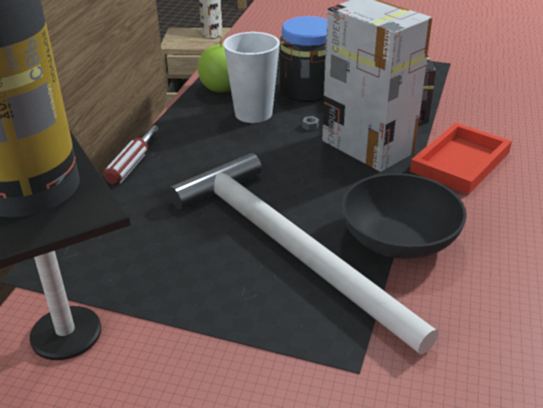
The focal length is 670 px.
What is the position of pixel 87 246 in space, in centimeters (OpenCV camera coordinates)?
(-19.0, 4.4, 69.5)

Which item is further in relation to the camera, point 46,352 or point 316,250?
point 316,250

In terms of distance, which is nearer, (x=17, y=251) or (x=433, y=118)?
(x=17, y=251)

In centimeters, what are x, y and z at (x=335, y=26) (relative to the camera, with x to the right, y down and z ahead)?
(7.3, -20.1, 76.0)

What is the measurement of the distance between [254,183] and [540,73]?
20.31 inches

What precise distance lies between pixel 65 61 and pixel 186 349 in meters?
0.844

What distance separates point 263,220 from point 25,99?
34.3 cm

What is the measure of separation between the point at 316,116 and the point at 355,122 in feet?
0.397

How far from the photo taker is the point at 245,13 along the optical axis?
4.054 ft

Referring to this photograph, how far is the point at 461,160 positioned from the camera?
81.4 centimetres

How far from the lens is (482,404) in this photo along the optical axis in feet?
1.747

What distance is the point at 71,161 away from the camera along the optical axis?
43.9 cm

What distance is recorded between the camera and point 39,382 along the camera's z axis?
555mm

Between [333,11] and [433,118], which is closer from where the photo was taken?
[333,11]

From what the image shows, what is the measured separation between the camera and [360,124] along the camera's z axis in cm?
79.4

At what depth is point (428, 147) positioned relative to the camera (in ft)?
2.664

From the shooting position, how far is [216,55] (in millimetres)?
931
